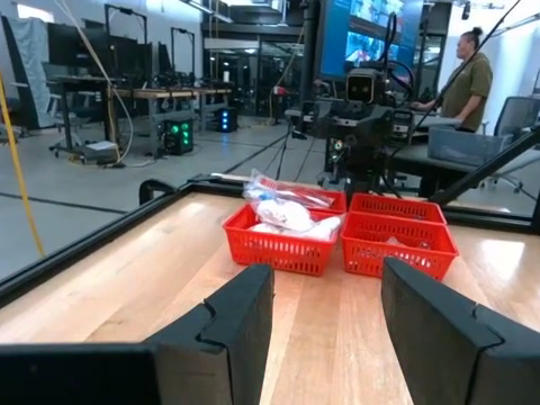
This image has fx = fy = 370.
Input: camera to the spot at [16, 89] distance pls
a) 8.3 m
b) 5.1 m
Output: b
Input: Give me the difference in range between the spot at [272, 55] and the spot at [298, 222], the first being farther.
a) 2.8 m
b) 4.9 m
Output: b
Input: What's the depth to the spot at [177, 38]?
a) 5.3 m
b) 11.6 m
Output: a
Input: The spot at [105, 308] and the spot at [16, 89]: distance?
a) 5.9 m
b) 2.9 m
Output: a
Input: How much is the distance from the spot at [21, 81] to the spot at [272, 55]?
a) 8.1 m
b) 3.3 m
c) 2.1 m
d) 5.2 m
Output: b
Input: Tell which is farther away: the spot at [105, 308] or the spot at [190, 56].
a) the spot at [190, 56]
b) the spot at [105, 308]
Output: a
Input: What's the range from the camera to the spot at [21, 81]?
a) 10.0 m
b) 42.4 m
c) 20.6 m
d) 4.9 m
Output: d
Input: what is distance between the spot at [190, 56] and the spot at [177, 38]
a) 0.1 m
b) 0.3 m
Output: b
